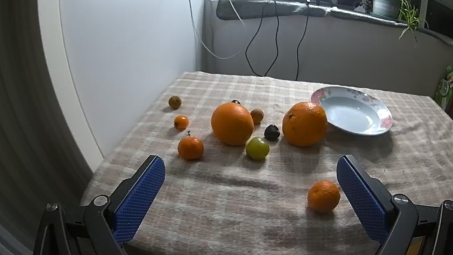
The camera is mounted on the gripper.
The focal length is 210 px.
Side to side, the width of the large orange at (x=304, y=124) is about 0.07 m.
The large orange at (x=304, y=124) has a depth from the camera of 0.30 m.
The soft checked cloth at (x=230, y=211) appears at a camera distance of 0.21 m.
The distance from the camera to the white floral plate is 0.40 m.
